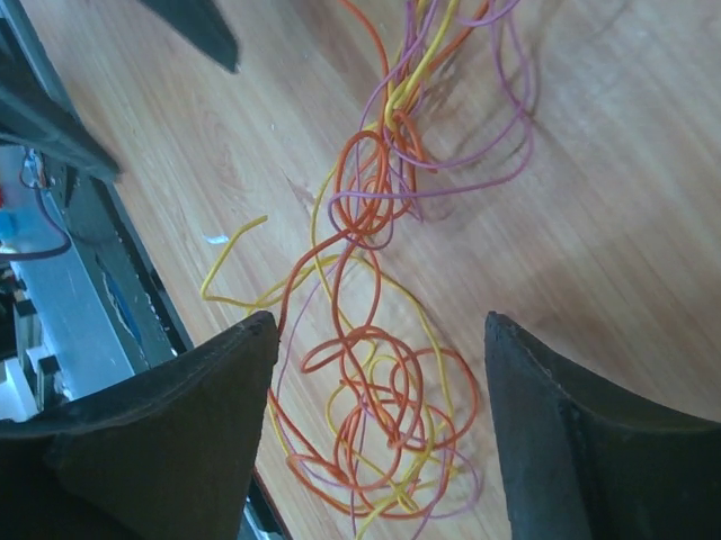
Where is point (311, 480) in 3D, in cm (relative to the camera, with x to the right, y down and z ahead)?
(-2.9, 12.7, 29.3)

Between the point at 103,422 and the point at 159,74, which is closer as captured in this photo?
the point at 103,422

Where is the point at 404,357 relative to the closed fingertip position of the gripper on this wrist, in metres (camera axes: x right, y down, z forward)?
(0.014, 0.019, 0.049)

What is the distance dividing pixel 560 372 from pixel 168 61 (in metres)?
0.28

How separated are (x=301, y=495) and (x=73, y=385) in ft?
2.06

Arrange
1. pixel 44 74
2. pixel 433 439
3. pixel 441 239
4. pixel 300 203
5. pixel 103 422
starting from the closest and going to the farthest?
pixel 103 422 < pixel 441 239 < pixel 433 439 < pixel 300 203 < pixel 44 74

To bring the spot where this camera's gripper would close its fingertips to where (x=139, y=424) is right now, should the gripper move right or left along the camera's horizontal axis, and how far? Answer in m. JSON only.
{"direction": "left", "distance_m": 0.038}

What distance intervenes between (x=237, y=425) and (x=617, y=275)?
0.346 feet

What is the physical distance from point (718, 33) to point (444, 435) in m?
0.16

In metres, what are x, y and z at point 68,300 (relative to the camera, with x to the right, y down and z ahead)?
(-0.371, 0.039, 0.640)

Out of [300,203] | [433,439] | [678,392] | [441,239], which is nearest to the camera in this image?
[678,392]

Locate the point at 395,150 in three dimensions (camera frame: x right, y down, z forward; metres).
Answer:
(0.012, -0.041, 0.165)

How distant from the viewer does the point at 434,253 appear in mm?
173

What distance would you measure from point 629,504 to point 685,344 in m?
0.08

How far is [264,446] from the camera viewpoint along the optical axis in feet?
1.08

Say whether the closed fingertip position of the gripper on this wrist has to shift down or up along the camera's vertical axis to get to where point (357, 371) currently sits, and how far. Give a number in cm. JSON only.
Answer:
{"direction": "down", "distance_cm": 3.0}

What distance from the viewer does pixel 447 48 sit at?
146 mm

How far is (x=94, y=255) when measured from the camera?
19.32 inches

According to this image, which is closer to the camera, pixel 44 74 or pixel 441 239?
pixel 441 239

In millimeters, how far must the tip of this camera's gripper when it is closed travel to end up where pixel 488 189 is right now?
55

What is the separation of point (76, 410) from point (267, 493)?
30.2 centimetres

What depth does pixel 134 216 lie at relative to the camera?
395 millimetres

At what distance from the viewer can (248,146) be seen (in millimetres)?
246

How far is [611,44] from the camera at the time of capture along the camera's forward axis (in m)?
0.11

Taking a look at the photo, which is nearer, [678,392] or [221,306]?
[678,392]

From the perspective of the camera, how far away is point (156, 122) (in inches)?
12.56

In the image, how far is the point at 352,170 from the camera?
0.19 metres
